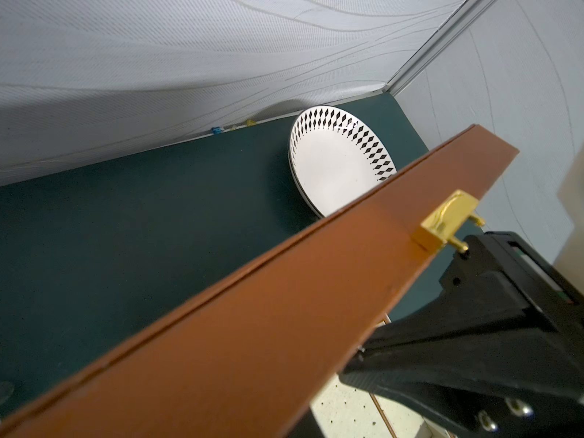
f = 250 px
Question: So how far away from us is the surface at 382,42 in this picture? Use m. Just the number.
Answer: 0.423

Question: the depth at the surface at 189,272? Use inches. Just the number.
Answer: 9.7

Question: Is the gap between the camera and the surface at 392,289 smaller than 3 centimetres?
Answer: Nope

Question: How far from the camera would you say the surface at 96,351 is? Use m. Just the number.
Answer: 0.191

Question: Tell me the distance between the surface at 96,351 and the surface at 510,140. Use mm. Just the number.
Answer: 711

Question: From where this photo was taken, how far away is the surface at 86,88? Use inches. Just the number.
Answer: 7.3

